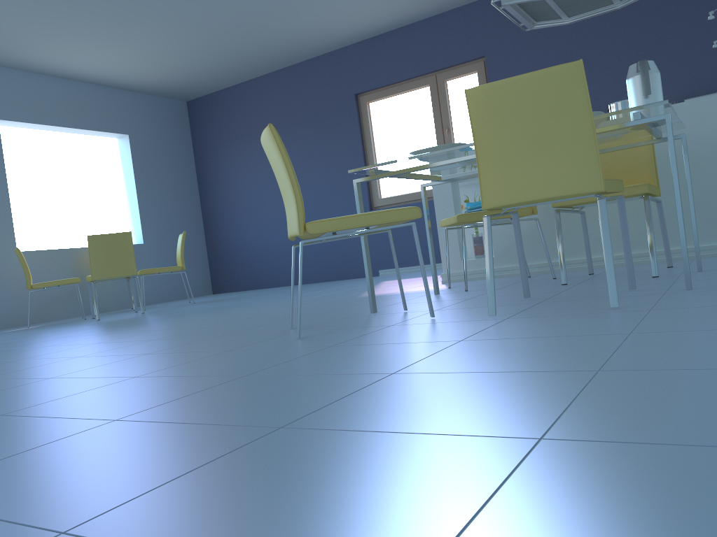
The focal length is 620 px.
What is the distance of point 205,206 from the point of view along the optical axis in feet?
26.1

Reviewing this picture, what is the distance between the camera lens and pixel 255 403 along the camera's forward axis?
1116 millimetres

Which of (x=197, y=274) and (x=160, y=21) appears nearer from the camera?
(x=160, y=21)

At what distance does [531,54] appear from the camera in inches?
223

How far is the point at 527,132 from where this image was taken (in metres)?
1.82

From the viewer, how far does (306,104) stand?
7002 millimetres

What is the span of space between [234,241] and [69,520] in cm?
721

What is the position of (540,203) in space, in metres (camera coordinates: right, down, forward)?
(0.57, -0.20, 1.94)

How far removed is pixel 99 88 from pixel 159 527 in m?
7.17

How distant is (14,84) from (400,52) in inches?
150

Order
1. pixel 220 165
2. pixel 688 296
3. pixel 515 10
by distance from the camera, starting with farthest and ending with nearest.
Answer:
1. pixel 220 165
2. pixel 515 10
3. pixel 688 296

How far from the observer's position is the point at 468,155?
7.46 feet

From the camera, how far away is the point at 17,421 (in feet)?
4.06

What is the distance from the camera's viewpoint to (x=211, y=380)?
1425 mm

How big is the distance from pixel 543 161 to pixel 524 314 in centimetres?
46

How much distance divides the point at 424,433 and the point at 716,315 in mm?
945

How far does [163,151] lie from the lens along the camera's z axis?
298 inches

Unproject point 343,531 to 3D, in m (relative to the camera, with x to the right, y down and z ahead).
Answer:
(-0.01, 0.23, 0.55)

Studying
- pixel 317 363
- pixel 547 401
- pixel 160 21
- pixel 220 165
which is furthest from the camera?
pixel 220 165

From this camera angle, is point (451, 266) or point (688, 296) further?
point (451, 266)

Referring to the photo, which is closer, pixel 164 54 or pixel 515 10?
pixel 515 10

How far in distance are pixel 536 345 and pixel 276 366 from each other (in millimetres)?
610

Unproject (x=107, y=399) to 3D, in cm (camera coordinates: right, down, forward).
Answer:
(-55, 29, 136)
